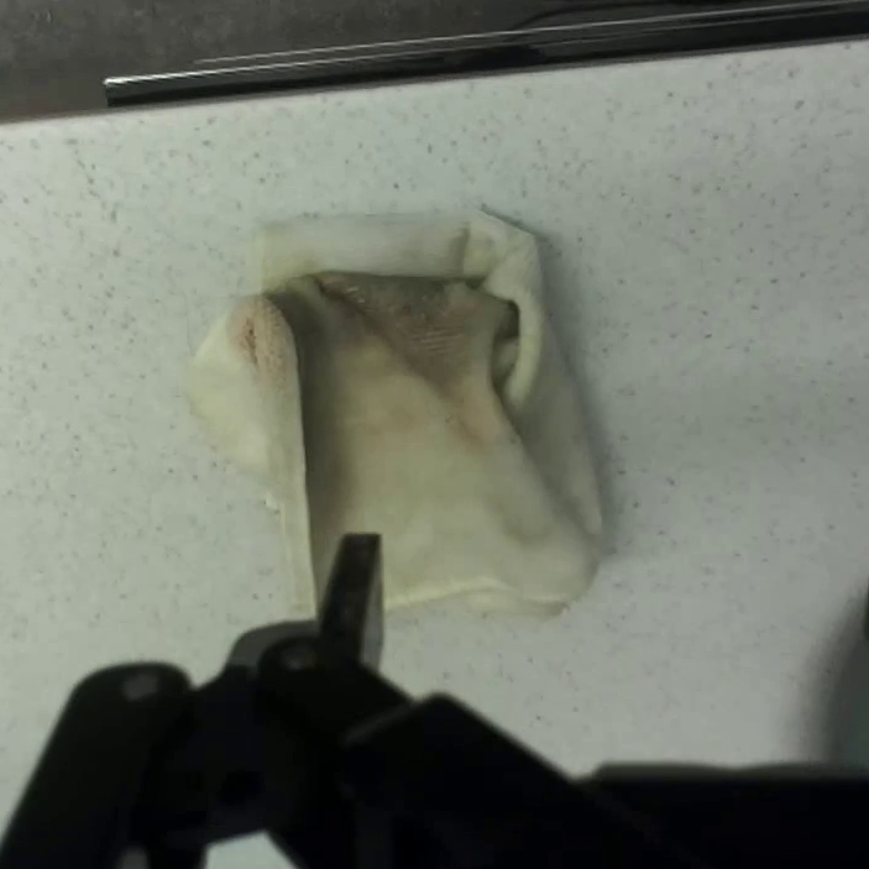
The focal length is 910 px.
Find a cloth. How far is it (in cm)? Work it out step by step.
Pixel: (380, 391)
Edge pixels: (391, 216), (395, 604)
Apparent size = √((395 − 391)² + (604 − 216)²) = 388 px
Actual size ≈ 15.1 cm
Distance = focal length × actual size / apparent size = 910 × 15.1 / 388 = 35.4 cm
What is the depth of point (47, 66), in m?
1.015
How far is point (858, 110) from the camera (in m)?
0.312
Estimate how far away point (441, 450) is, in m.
0.337
